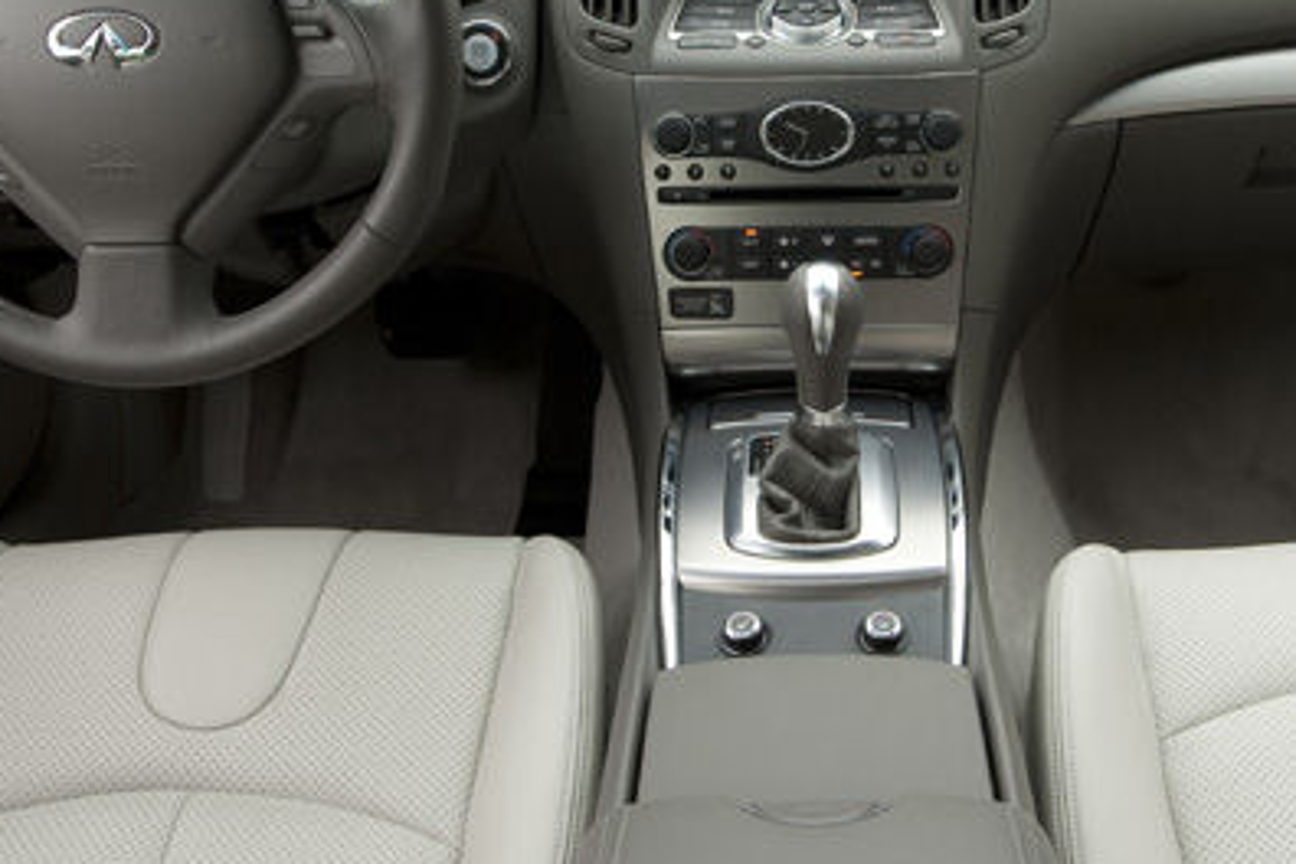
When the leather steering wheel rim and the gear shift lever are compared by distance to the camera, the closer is the leather steering wheel rim.
